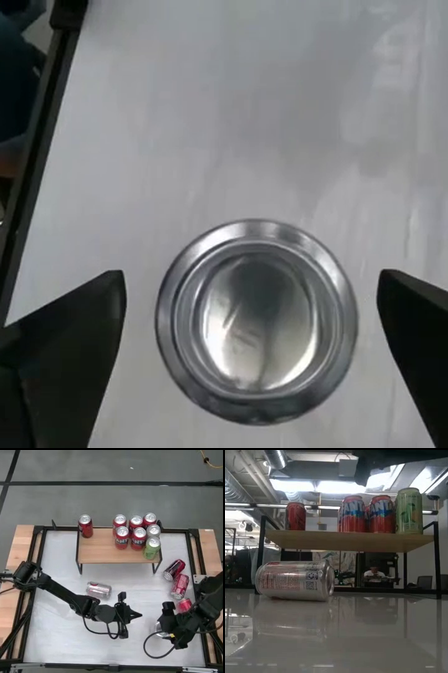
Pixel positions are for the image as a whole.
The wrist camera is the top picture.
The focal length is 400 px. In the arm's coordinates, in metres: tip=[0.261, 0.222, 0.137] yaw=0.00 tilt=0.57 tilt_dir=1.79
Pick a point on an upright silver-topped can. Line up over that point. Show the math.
Upright silver-topped can: at (256, 318)
Spot straight below the gripper: (257, 292)
Gap right in the picture ≈ -0.001 m
Gap up in the picture ≈ -0.008 m
Picture right, in the arm's axes = (cos(yaw), sin(yaw)) = (cos(0.00), sin(0.00)) = (1.000, 0.000)
Picture up, in the arm's axes = (-sin(yaw), cos(yaw)) = (0.000, 1.000)
Move = gap right * picture right + gap up * picture up = -0.001 * (1.000, 0.000) + (-0.008) * (0.000, 1.000) = (-0.001, -0.008) m
New position = tip + move = (0.261, 0.222) + (-0.001, -0.008) = (0.260, 0.214) m
Distance to move = sqrt((-0.001)^2 + (-0.008)^2) = 0.008 m
Lined up to begin with (within 0.02 m)? 0.008 < 0.02, so yes
